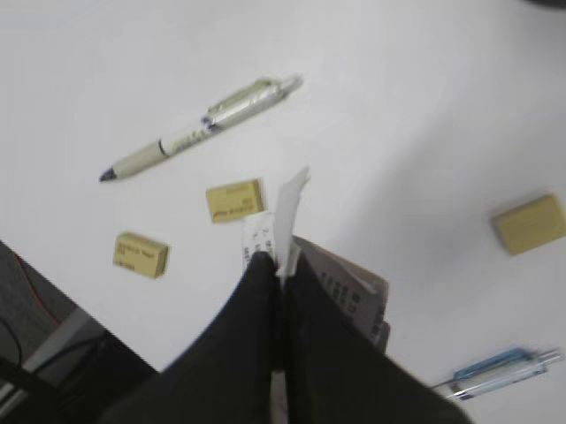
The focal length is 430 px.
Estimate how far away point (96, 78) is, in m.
0.277
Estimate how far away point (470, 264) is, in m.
0.245
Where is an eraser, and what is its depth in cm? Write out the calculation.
Pixel: (138, 253)
Edges: (115, 246), (165, 263)
Apparent size = sqrt((165 - 115)^2 + (263 - 246)^2) = 53 px
Actual size: about 3.5 cm
Depth = focal length * actual size / apparent size = 430 * 3.5 / 53 = 28.4 cm
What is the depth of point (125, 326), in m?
0.315
